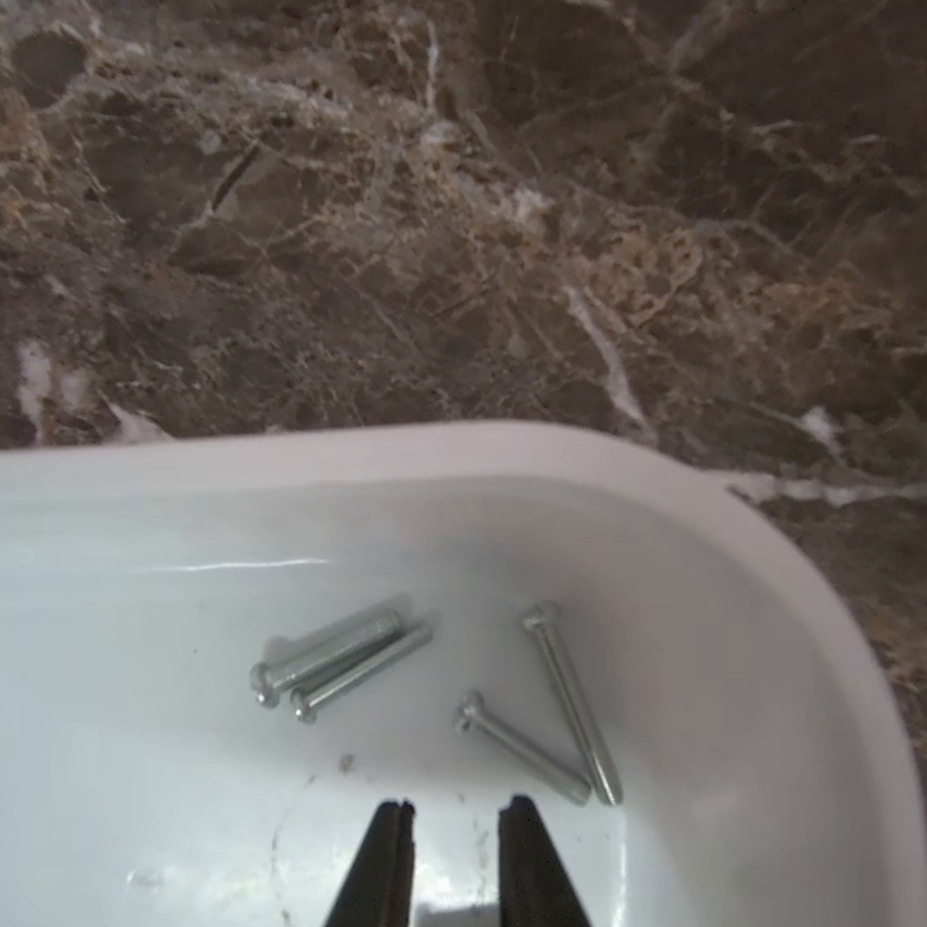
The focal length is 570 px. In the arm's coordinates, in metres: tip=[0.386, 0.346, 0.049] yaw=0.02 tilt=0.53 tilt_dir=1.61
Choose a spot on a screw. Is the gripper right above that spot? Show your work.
Screw: at (477, 722)
Going straight down, the gripper lands at: (450, 763)
Offset right in the picture ~ 0.006 m
Offset up in the picture ~ 0.008 m
Picture right, in the arm's axes = (cos(yaw), sin(yaw)) = (cos(0.02), sin(0.02)) = (1.000, 0.020)
Picture up, in the arm's axes = (-sin(yaw), cos(yaw)) = (-0.020, 1.000)
Move = offset right * picture right + offset up * picture up = 0.006 * (1.000, 0.020) + 0.008 * (-0.020, 1.000) = (0.006, 0.008) m
Target = tip + move = (0.386, 0.346) + (0.006, 0.008) = (0.392, 0.354) m
Length of the move = sqrt(0.006**2 + 0.008**2) = 0.010 m
Lined up (within 0.02 m)? 0.010 < 0.02, so yes
